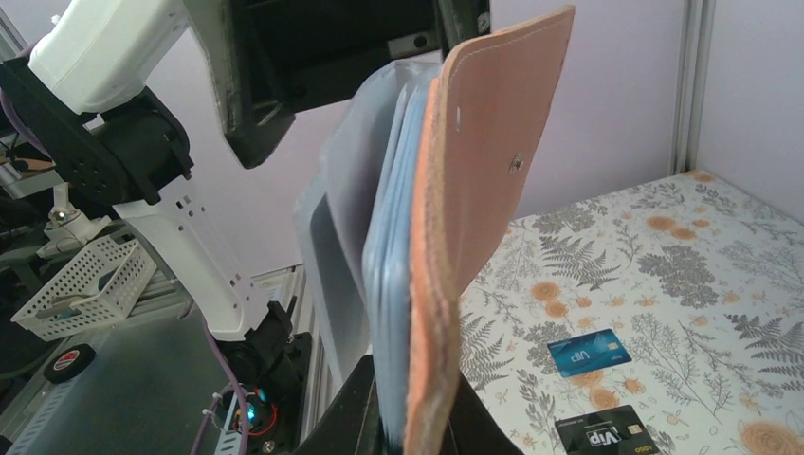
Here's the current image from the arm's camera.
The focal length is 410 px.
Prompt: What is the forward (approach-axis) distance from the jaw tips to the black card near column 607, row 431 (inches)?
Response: 9.0 inches.

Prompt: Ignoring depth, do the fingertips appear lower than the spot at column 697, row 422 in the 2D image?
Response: No.

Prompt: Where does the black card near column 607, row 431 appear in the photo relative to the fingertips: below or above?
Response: In the photo, the black card near column 607, row 431 is below the fingertips.

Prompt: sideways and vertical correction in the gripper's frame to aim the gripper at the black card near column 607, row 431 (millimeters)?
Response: It's 206 millimeters to the right and 301 millimeters down.

